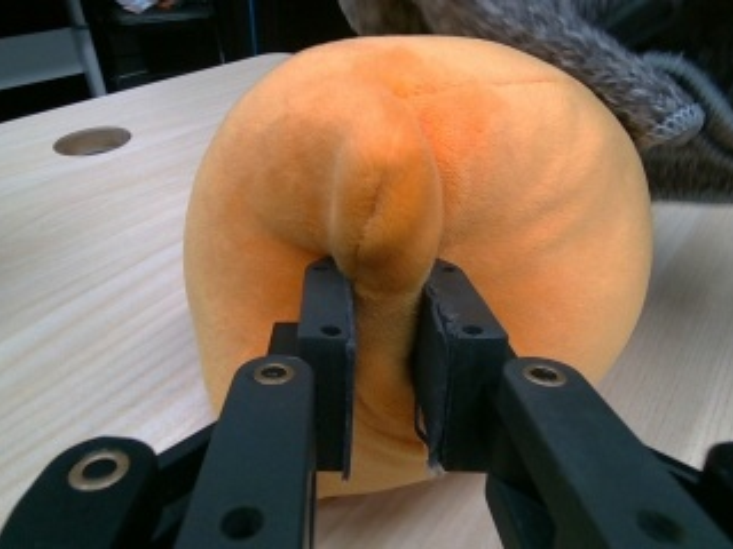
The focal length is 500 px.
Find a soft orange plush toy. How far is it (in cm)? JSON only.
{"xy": [413, 149], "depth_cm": 8.5}
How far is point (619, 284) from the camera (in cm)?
11.1
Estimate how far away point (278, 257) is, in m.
0.102
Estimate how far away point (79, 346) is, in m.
0.182
